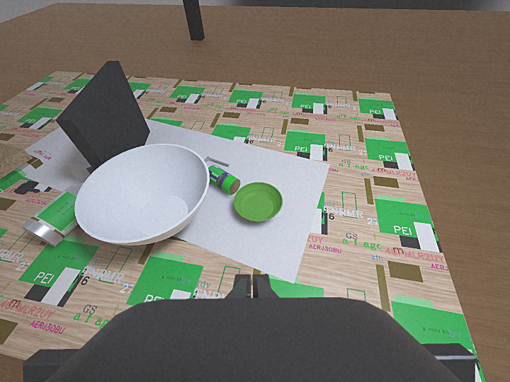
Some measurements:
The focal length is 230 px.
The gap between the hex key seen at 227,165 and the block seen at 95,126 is 138 mm.
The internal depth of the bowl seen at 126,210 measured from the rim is 79 mm.
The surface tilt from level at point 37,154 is 1 degree.
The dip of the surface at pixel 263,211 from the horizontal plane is 0 degrees.
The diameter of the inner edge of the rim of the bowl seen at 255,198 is 79 mm.
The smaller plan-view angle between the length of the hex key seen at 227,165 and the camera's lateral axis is 27 degrees.
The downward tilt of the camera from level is 50 degrees.
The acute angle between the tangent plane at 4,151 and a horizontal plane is 9 degrees.
